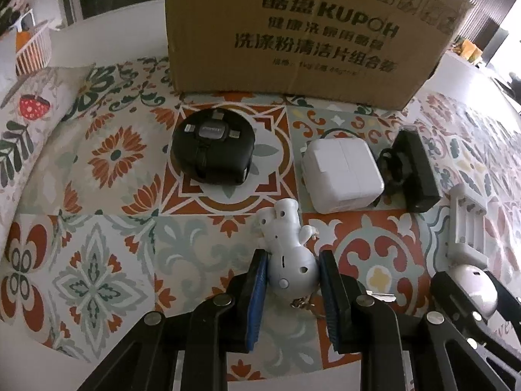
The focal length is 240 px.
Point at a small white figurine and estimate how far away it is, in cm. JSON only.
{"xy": [292, 268], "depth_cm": 10.7}
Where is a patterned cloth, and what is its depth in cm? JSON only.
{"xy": [119, 237], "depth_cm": 11.7}
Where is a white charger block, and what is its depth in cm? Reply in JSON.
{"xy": [343, 178], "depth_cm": 13.6}
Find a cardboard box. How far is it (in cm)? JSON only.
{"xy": [330, 18], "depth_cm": 12.6}
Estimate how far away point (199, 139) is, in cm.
13.0
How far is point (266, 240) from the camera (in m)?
0.12
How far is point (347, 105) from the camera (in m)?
0.21
